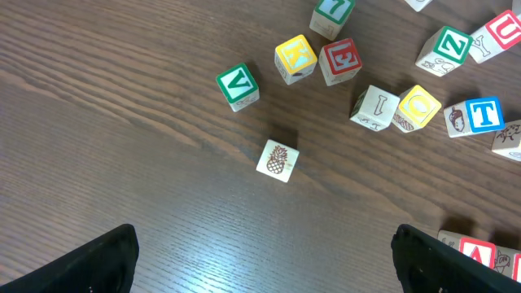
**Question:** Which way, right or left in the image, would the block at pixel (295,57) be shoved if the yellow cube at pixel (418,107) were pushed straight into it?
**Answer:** Left.

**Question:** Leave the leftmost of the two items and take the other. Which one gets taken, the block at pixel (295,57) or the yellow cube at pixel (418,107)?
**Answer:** The yellow cube.

